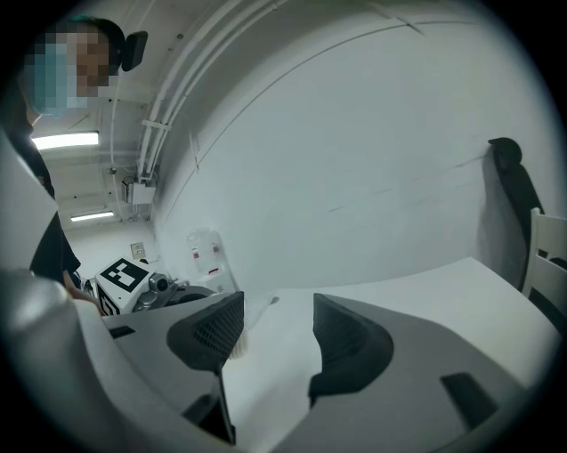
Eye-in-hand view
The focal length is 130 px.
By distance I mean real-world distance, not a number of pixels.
Straight-line distance, the spot at x=187, y=290 to the spot at x=386, y=292: 0.51 m.
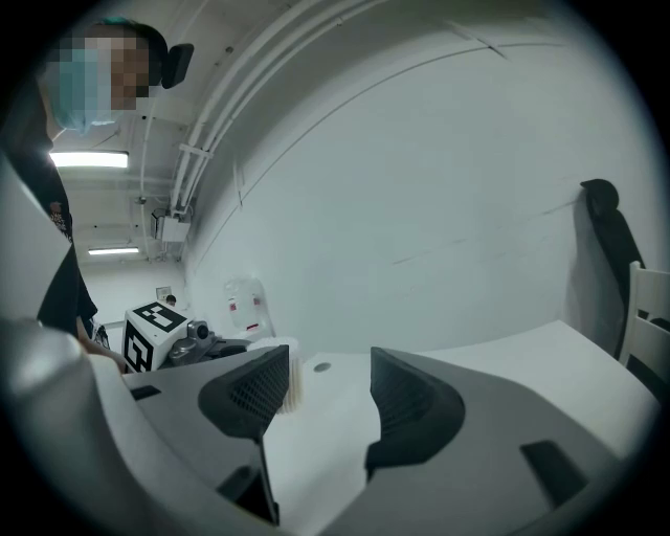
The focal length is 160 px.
Straight-line distance, the spot at x=421, y=198 to the spot at x=344, y=338: 0.82 m.
